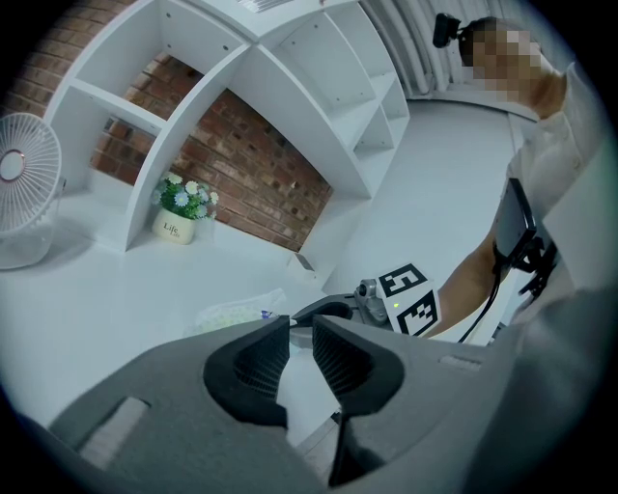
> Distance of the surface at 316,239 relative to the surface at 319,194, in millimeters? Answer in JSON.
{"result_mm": 278}
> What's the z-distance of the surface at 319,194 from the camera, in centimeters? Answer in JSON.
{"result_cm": 83.8}
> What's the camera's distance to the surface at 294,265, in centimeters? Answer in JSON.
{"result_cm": 70.8}
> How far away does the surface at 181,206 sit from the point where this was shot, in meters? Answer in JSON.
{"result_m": 0.311}
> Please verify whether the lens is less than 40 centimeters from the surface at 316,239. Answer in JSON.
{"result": false}
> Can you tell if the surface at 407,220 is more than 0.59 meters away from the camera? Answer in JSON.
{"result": true}
